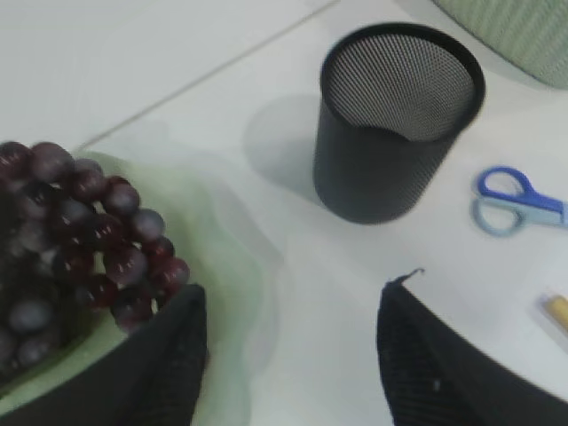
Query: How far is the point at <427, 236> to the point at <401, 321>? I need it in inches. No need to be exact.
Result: That's roughly 8 in.
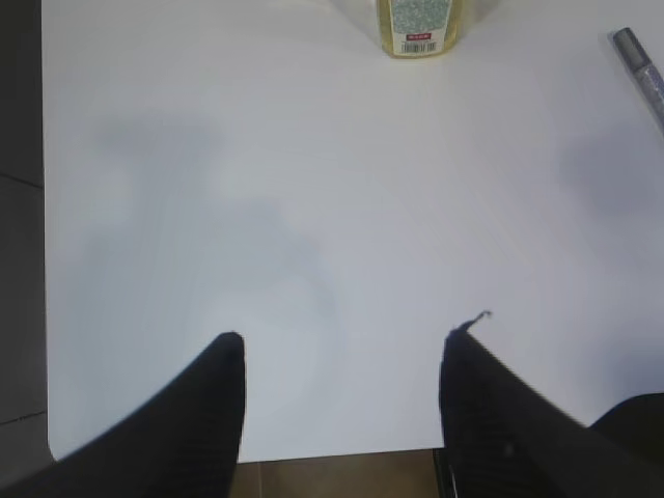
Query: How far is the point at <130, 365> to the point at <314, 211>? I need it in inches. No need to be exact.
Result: That's roughly 7 in.
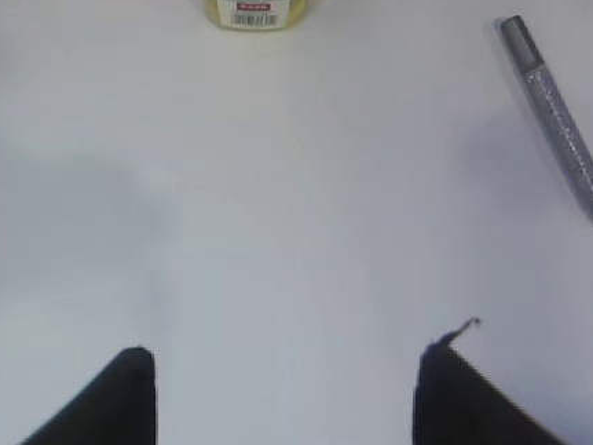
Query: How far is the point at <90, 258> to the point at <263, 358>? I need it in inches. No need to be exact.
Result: That's roughly 4 in.
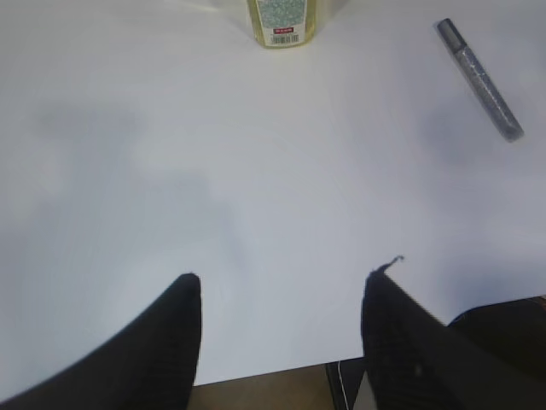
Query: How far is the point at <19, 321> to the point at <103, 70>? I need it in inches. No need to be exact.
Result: That's roughly 10 in.
